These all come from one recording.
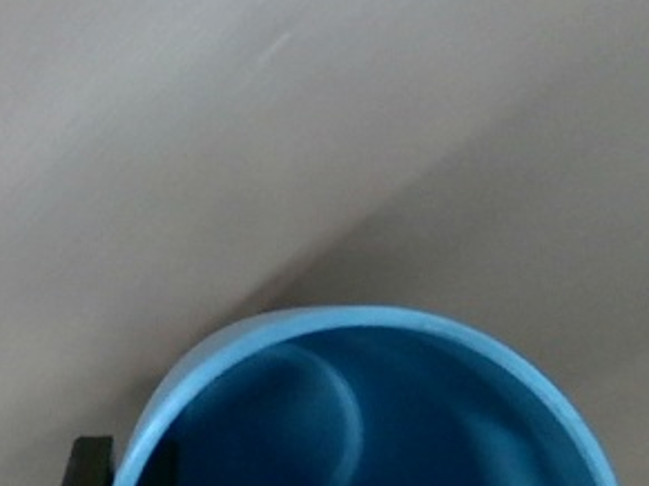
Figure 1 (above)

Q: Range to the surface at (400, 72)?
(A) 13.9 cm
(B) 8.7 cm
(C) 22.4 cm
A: C
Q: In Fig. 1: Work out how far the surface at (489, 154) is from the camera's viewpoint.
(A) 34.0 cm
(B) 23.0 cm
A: B
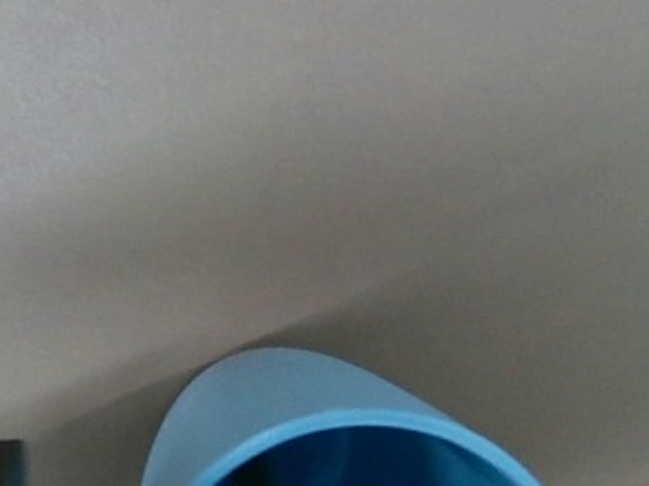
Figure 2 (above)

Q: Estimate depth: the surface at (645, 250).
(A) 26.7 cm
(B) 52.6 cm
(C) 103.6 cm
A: A
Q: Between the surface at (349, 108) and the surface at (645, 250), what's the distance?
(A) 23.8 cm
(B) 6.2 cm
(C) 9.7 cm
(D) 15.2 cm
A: C
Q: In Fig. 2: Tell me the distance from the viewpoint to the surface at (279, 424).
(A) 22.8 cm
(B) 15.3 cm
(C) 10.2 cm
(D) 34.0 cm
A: B
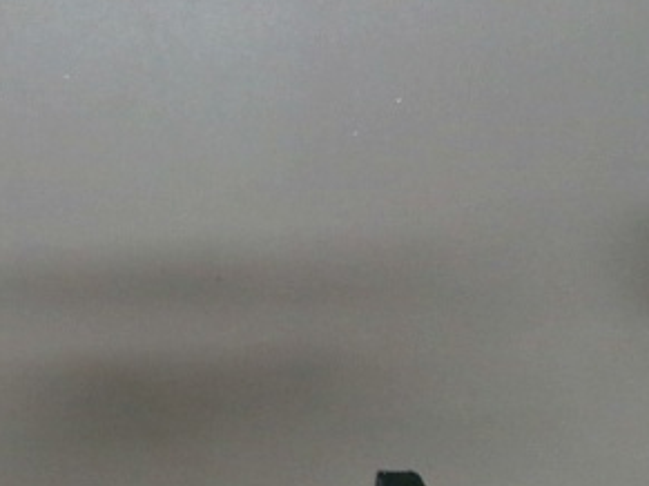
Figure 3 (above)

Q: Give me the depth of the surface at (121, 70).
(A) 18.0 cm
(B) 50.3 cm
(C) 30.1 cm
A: B
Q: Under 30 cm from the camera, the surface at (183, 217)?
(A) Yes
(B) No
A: B
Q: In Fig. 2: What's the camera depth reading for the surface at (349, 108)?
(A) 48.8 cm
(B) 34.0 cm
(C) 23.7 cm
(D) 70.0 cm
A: C
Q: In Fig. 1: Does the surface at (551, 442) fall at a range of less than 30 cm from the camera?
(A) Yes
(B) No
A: A
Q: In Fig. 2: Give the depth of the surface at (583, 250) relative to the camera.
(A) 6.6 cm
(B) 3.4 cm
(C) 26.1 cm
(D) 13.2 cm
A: C
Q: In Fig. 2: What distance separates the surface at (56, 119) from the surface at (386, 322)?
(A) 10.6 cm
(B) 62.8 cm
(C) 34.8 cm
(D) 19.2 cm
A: A
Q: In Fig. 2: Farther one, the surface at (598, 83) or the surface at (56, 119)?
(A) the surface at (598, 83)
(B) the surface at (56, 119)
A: A
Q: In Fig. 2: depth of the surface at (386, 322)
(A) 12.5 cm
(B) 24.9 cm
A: B
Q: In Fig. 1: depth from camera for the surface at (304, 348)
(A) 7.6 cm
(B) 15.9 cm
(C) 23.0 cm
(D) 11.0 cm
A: C
